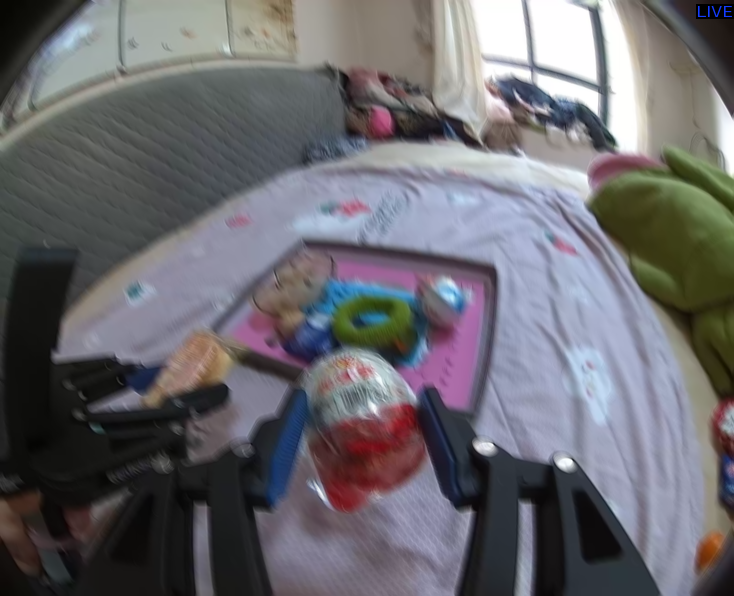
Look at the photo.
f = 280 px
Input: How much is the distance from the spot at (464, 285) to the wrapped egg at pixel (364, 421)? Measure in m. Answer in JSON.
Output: {"result_m": 0.297}
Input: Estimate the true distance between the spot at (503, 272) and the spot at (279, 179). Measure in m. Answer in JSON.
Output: {"result_m": 0.822}
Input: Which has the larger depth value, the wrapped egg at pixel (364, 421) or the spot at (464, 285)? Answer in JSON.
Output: {"result": "spot at (464, 285)"}
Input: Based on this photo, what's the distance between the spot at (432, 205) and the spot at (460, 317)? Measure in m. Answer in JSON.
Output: {"result_m": 0.382}
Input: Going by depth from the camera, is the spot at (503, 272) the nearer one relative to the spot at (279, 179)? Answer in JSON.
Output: {"result": true}
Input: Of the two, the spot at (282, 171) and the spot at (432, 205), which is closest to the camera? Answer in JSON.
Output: {"result": "spot at (432, 205)"}
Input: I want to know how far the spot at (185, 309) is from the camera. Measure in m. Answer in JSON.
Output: {"result_m": 0.368}
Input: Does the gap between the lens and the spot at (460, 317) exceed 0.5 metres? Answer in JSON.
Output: {"result": false}
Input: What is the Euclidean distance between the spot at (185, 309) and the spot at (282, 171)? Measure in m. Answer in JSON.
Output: {"result_m": 0.950}
